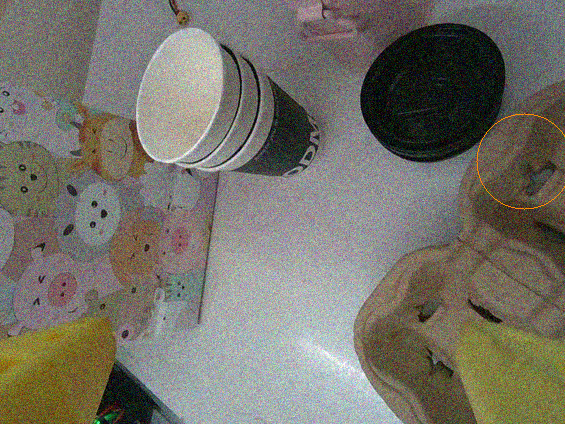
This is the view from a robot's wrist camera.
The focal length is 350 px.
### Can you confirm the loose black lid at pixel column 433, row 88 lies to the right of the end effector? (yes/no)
Yes

